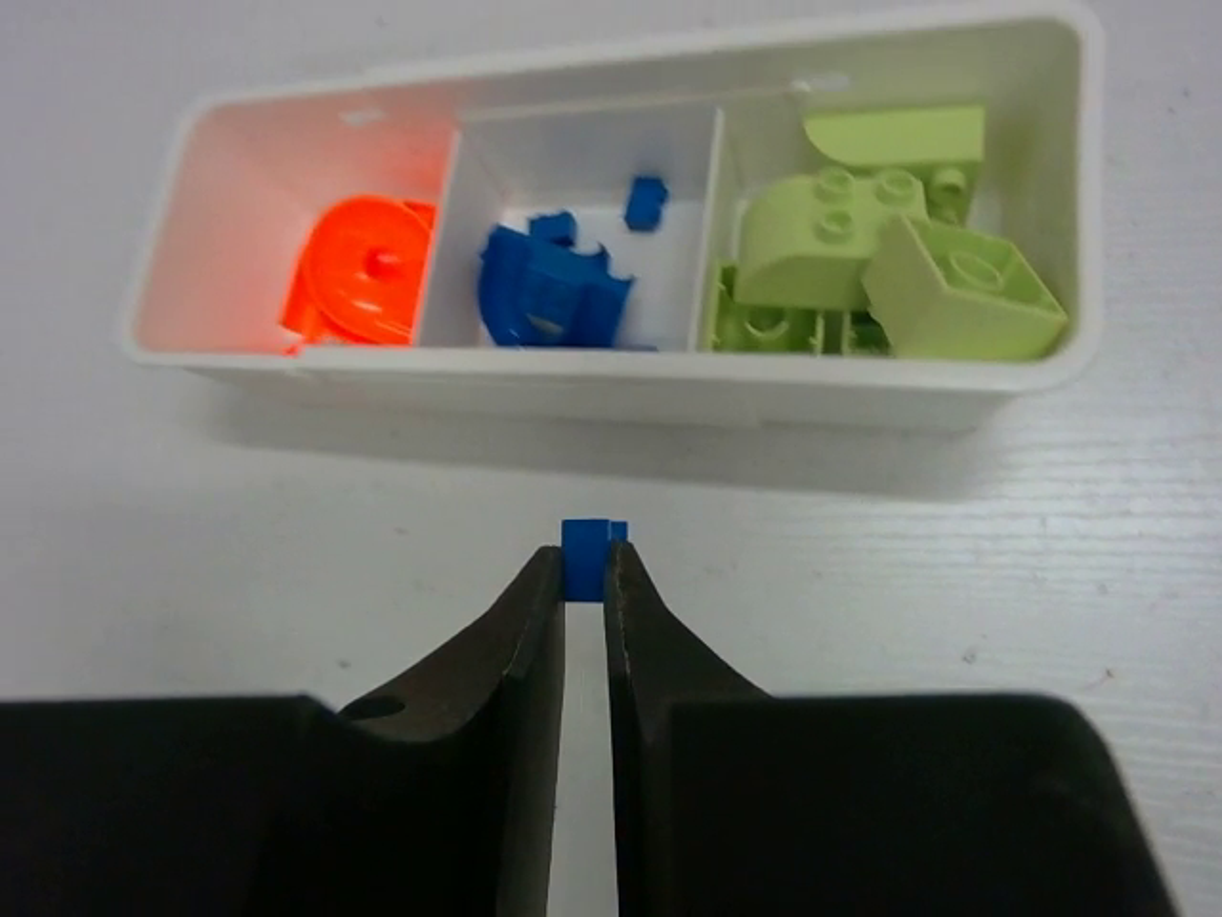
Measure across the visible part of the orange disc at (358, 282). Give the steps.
Actual size ≈ 4.7 cm
Edges: (349, 332), (376, 197)
Size in pixels = √((376 - 349)² + (332 - 197)²) = 138 px
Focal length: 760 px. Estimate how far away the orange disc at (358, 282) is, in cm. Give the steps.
Depth = focal length · actual size / size in pixels = 760 · 4.7 / 138 = 25.9 cm
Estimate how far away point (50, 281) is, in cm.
35.3
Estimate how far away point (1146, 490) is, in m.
0.199
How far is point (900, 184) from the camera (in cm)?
19.7
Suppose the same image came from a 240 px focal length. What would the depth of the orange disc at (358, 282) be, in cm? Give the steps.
Depth = focal length · actual size / size in pixels = 240 · 4.7 / 138 = 8.2 cm
